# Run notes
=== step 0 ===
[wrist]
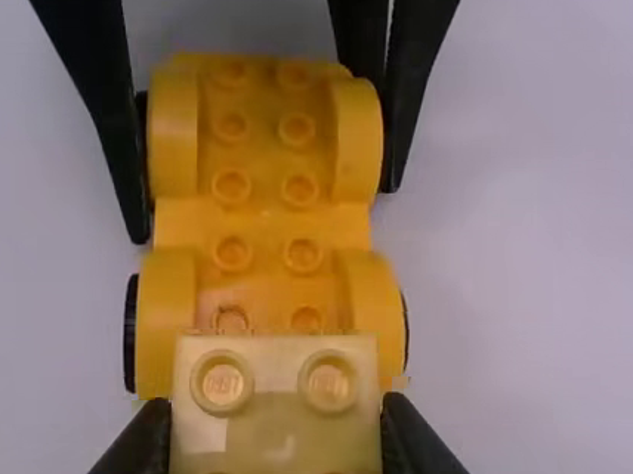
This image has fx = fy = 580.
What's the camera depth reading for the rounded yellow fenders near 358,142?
The range from the camera to the rounded yellow fenders near 358,142 is 120 millimetres.
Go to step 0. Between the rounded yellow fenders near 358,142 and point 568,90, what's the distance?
Straight-line distance, the rounded yellow fenders near 358,142 to point 568,90: 105 millimetres.
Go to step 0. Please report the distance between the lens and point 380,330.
The depth at point 380,330 is 108 millimetres.
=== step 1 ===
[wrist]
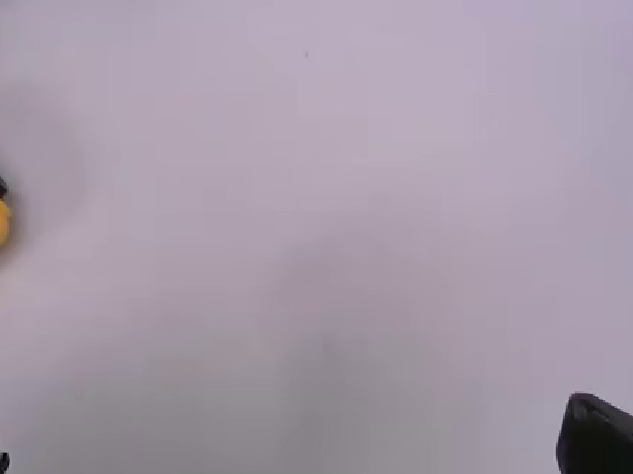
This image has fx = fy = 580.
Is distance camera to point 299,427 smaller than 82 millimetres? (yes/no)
No.
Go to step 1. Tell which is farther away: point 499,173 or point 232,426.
In terms of distance to the camera, between point 499,173 and point 232,426 the larger belongs to point 499,173.
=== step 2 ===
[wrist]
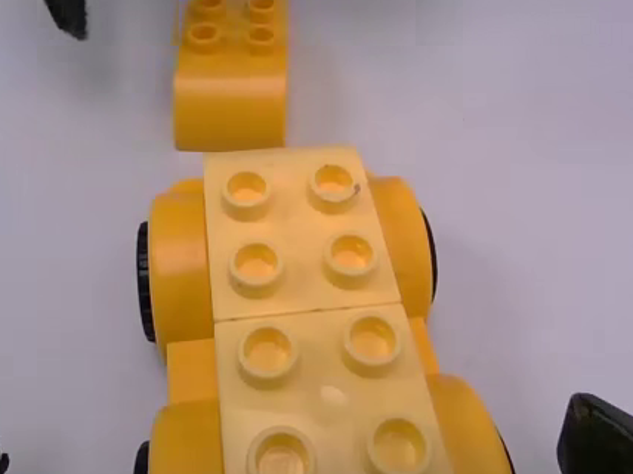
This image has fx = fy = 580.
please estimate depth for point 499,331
The distance from the camera to point 499,331 is 141 millimetres.
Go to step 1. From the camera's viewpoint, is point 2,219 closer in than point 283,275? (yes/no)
Yes.
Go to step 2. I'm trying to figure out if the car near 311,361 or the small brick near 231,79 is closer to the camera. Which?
Looking at the car near 311,361 and the small brick near 231,79, what sits nearer the lens is the car.
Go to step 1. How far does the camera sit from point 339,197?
Point 339,197 is at a depth of 196 millimetres.
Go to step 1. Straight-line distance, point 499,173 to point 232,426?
The distance of point 499,173 from point 232,426 is about 126 millimetres.
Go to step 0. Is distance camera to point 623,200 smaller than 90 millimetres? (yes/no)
No.
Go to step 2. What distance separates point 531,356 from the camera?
The camera sees point 531,356 at a depth of 138 millimetres.
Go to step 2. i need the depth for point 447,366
The distance from the camera to point 447,366 is 135 millimetres.
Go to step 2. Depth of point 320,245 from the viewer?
Point 320,245 appears at a camera distance of 103 millimetres.
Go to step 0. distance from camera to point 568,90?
Measured from the camera, point 568,90 is 191 millimetres away.
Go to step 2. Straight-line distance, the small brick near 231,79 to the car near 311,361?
A string stretched from the small brick near 231,79 to the car near 311,361 would measure 93 millimetres.
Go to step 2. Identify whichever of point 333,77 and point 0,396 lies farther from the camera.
Seen from the camera, of point 333,77 and point 0,396 the further one is point 333,77.
